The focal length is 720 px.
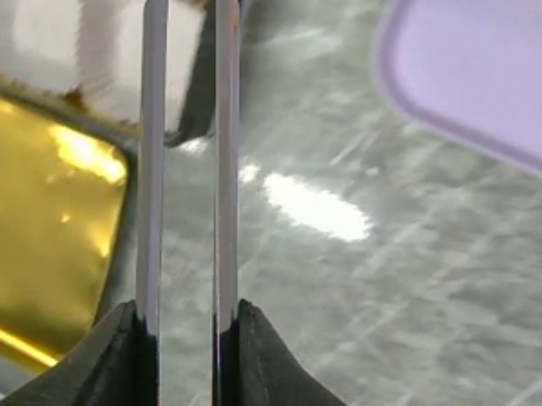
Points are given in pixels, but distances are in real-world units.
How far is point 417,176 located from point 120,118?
0.540 feet

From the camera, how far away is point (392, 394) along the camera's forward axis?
406mm

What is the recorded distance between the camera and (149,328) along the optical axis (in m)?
0.130

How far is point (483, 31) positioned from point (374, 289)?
14.4cm

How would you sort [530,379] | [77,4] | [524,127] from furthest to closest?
[77,4], [530,379], [524,127]

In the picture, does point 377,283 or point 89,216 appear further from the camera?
point 89,216

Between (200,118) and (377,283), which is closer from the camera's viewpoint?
(200,118)

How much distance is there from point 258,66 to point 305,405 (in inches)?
12.59

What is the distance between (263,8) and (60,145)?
0.156 meters

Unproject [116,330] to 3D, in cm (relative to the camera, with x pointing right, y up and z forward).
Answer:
(-2.7, -2.3, 12.3)

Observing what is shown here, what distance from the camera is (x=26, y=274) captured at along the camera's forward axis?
0.477 m

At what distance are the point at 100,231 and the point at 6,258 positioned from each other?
84 millimetres

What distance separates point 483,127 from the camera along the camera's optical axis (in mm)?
360

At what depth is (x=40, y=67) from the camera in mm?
427

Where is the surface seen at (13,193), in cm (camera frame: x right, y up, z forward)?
(-17.3, 0.7, 46.6)

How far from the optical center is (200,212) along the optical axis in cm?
42.3

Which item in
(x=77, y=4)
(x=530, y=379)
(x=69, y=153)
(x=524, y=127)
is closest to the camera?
(x=524, y=127)

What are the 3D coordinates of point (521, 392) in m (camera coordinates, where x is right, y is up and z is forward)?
(0.131, -0.100, 0.382)

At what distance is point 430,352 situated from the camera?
39.4 cm

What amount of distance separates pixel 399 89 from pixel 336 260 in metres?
0.099

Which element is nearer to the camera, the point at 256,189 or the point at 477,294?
the point at 477,294

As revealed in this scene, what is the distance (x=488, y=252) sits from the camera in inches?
14.71

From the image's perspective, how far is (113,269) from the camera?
0.452 m
